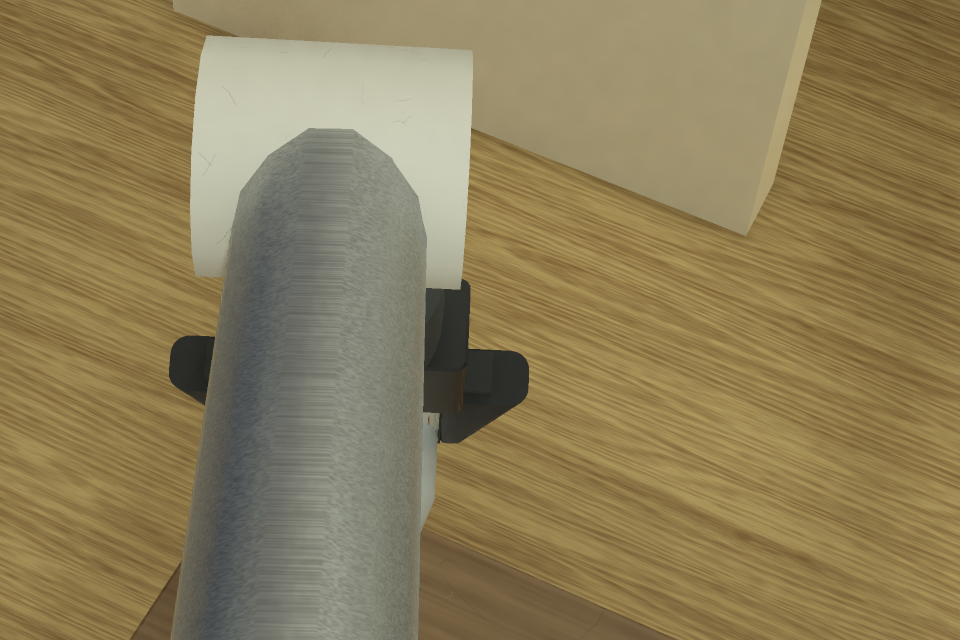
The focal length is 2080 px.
> Now find how far pixel (283, 371) is from pixel (14, 250). Report lengths in metres. Just the number.
1.73
> What distance is pixel (438, 494) from the camera at, in metres? Just the number.
1.94
> Which is nearer to us in this shot, pixel (14, 250) or pixel (233, 513)?
pixel (233, 513)
